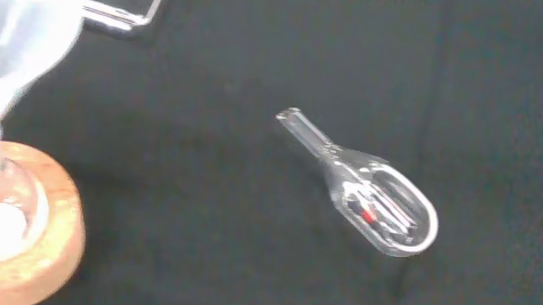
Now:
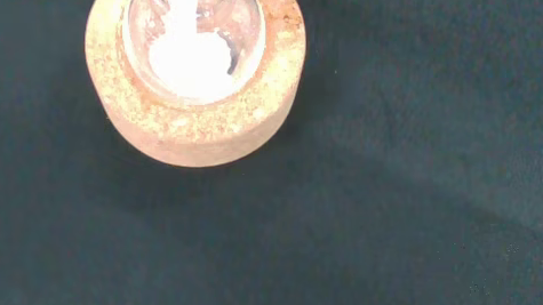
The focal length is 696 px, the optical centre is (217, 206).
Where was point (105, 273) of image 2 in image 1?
out of view
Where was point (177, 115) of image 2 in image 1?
out of view
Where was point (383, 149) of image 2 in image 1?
[153, 280]
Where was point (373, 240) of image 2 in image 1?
out of view
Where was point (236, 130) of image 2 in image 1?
[26, 278]
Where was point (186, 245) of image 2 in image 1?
out of view
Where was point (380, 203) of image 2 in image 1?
out of view
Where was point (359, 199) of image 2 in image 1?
out of view
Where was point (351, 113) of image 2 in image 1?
[127, 256]
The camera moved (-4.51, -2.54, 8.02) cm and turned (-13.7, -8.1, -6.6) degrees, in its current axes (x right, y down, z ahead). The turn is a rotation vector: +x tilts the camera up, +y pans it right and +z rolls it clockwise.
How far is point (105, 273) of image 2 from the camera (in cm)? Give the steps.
In image 1: out of view, so can't triangulate
Depth by eye ≈ 25.5 cm
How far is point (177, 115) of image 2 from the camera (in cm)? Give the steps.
In image 1: out of view, so can't triangulate
Depth by eye ≈ 23.9 cm
